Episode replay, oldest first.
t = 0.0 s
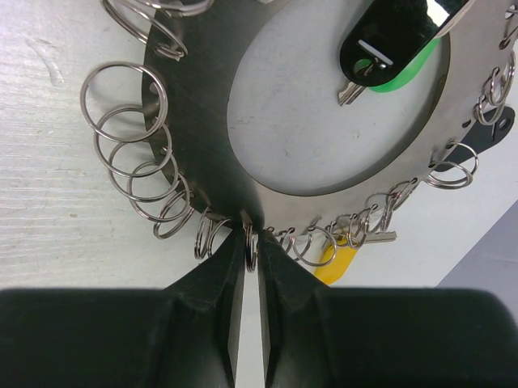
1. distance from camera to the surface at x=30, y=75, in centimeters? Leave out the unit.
8.7
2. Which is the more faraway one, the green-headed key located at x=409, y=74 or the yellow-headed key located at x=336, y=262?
yellow-headed key
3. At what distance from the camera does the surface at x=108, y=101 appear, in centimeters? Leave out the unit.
9.7
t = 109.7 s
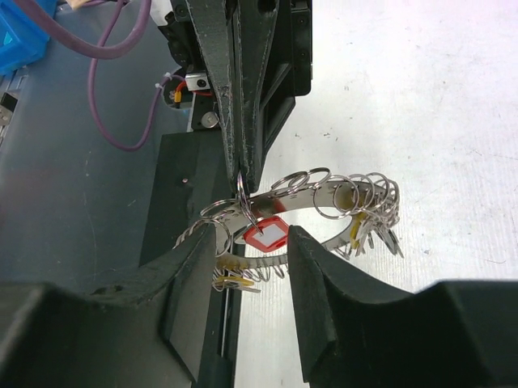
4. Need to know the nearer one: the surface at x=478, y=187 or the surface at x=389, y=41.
surface at x=478, y=187
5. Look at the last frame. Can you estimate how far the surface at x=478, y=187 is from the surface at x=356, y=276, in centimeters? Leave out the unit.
37.8
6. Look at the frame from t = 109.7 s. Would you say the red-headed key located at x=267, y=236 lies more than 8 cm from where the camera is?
yes
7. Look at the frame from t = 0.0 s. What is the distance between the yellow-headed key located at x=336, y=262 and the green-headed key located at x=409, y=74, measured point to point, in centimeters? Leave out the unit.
11.9
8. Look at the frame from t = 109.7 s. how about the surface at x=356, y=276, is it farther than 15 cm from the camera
no
